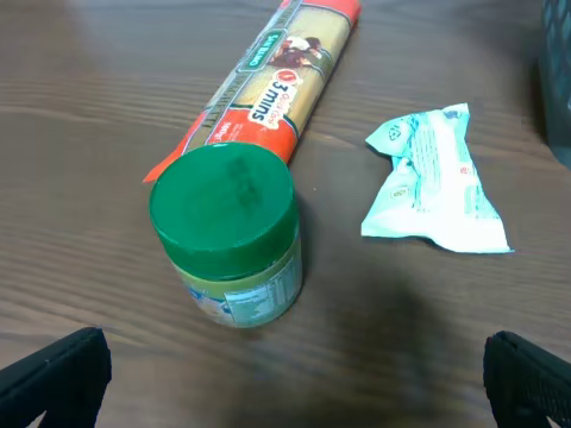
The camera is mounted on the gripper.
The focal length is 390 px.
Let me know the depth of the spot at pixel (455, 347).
Depth: 203 millimeters.
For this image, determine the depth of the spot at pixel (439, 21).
Maybe 424 millimeters.
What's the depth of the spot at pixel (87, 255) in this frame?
That's 259 millimeters.
